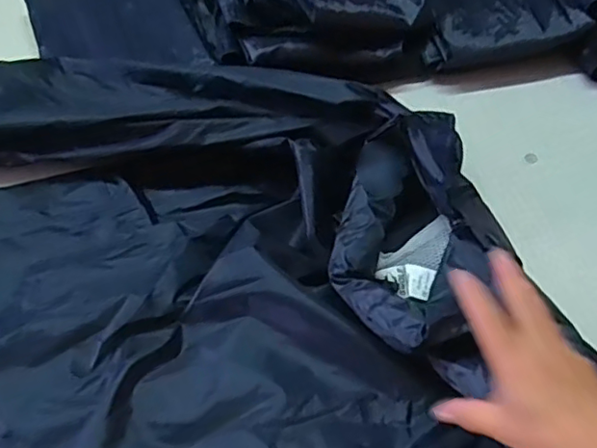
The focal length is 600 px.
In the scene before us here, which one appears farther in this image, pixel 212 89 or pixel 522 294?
pixel 212 89

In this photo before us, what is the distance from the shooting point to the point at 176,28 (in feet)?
2.384

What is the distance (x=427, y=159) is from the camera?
22.15 inches

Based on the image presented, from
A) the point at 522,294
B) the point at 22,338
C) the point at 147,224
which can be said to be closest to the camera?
the point at 522,294

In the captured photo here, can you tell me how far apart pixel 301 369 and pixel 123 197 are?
0.834ft

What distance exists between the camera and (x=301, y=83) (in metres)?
0.646

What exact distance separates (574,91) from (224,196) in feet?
1.544

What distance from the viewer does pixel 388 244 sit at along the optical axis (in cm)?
60.3

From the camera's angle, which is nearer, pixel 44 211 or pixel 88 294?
pixel 88 294

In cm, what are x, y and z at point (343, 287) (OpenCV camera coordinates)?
(3.9, 5.5, 52.1)

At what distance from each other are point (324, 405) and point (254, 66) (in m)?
0.370

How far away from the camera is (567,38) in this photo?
2.392 ft

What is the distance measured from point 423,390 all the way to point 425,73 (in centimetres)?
41.4

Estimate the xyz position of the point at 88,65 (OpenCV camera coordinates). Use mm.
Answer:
(-238, -179, 683)

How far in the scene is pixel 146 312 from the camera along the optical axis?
52.6 cm

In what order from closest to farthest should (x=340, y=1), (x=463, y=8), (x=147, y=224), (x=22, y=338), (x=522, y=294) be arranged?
1. (x=522, y=294)
2. (x=22, y=338)
3. (x=147, y=224)
4. (x=340, y=1)
5. (x=463, y=8)

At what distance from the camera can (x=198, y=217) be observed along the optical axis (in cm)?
59.0

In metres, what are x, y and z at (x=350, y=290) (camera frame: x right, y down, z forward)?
(0.045, 0.057, 0.516)

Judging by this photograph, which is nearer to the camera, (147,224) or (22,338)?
(22,338)

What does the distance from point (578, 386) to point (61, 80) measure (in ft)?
1.917

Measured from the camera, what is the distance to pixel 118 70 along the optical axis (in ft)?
2.227

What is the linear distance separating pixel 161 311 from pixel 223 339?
6.1 cm

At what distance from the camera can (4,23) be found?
77.7 cm
